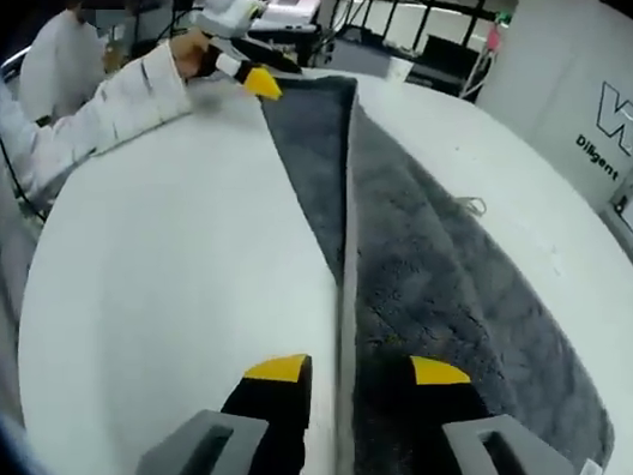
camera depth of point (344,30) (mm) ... 2757
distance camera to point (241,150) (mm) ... 256
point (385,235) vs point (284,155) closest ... point (385,235)
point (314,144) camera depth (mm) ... 274
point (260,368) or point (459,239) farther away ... point (459,239)
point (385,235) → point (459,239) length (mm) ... 77
